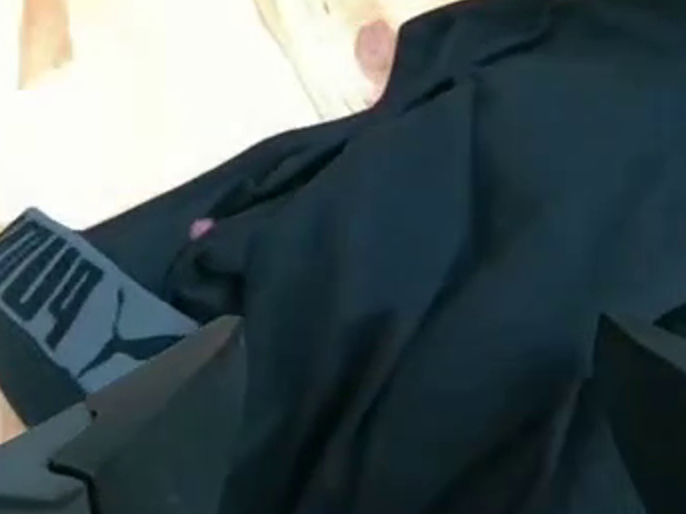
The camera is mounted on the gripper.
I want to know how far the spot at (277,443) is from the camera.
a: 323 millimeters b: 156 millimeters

b

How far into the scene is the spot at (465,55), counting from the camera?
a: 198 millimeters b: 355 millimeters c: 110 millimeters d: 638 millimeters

a

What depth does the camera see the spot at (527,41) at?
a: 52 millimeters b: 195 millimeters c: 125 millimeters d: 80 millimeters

b

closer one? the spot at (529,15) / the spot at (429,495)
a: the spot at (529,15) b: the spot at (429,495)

b

